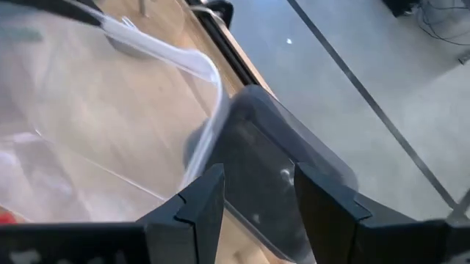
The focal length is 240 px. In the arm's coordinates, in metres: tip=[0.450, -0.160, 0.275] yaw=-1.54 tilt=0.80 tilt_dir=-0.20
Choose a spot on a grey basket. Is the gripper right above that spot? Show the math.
Grey basket: at (275, 182)
Going straight down, the gripper lands at: (202, 217)
Error right in the image: about 0.118 m
Error up in the image: about 0.056 m
Image right, in the arm's axes = (cos(yaw), sin(yaw)) = (cos(-1.54), sin(-1.54)) = (0.031, -1.000)
Image up, in the arm's axes = (-sin(yaw), cos(yaw)) = (1.000, 0.031)
Move = error right * image right + error up * image up = 0.118 * (0.031, -1.000) + 0.056 * (1.000, 0.031) = (0.060, -0.116) m
Target = tip + move = (0.450, -0.160) + (0.060, -0.116) = (0.510, -0.276) m
Distance to move = sqrt(0.060^2 + (-0.116)^2) = 0.131 m
Lined up (within 0.02 m)? 0.131 >= 0.02, so no
